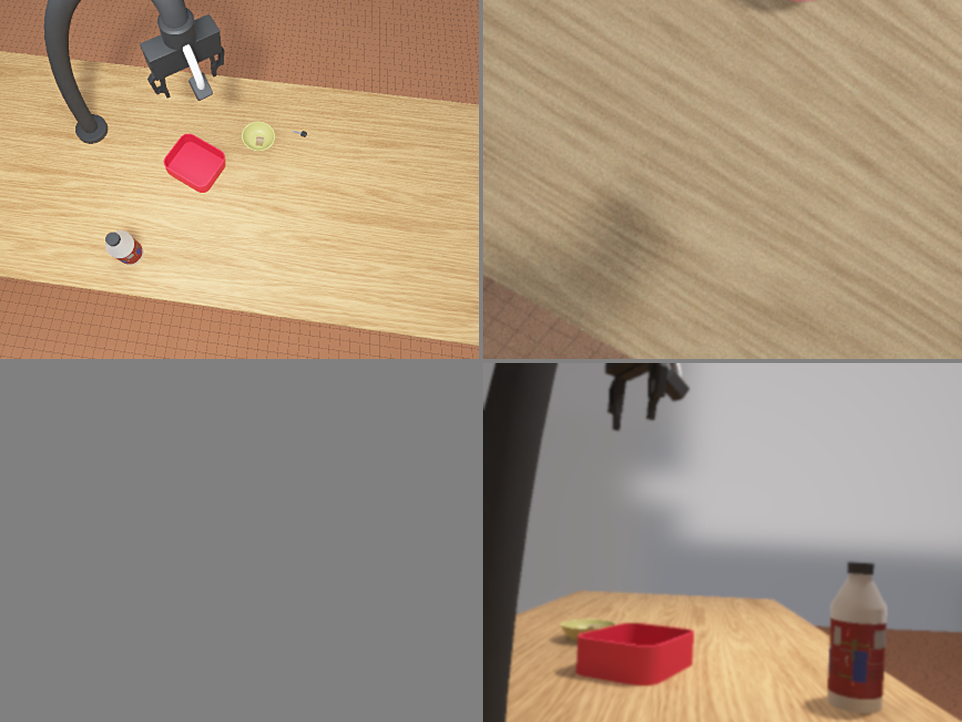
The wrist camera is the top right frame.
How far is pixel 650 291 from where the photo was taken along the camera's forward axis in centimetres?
51.6

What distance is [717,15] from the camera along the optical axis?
16.89 inches

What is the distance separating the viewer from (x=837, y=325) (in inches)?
20.65

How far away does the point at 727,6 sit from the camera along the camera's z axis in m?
0.427

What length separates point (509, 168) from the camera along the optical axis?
0.476 m

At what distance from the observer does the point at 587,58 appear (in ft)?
1.451

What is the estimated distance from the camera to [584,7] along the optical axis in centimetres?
42.9
